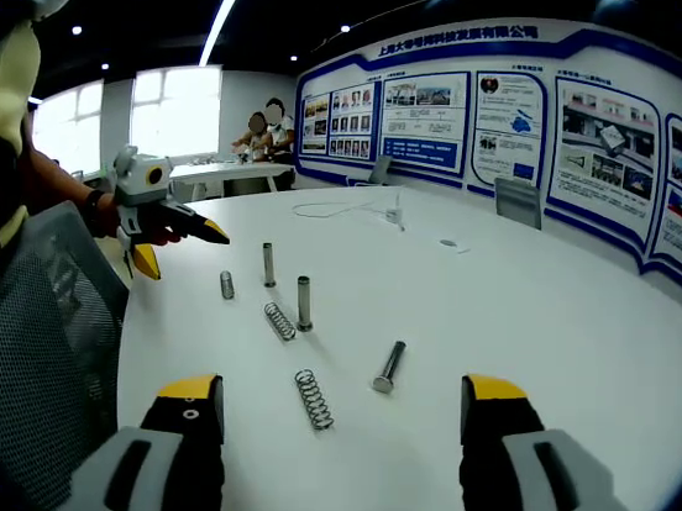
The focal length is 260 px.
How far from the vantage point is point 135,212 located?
0.832 feet

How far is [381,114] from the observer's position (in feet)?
9.061

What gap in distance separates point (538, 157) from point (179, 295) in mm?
2254

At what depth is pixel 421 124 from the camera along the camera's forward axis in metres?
2.338

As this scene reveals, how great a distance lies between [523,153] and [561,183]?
39.7 cm

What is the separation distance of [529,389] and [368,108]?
3371mm

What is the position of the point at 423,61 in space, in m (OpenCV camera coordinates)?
(0.847, -2.026, 2.057)

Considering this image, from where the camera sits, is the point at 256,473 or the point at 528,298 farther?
the point at 528,298

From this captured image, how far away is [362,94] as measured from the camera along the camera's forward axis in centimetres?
292.2

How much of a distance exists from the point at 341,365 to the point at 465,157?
237.2 centimetres

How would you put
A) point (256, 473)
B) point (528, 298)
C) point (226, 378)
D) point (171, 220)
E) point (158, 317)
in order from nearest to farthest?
1. point (256, 473)
2. point (226, 378)
3. point (158, 317)
4. point (171, 220)
5. point (528, 298)

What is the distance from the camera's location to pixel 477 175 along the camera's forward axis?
2.015 m

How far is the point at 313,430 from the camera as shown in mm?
156

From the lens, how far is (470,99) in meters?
1.815

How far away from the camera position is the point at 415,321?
0.285 m

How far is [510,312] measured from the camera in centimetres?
30.0

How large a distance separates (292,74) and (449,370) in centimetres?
537.3

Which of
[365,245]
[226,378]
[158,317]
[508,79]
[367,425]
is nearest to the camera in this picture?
[367,425]

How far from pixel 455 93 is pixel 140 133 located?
14.801 feet

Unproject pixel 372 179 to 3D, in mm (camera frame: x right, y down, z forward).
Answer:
(363, -880, 2916)

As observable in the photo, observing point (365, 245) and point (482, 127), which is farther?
point (482, 127)

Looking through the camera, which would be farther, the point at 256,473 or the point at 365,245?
the point at 365,245

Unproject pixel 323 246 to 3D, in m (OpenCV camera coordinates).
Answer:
(-0.033, -0.017, 0.482)
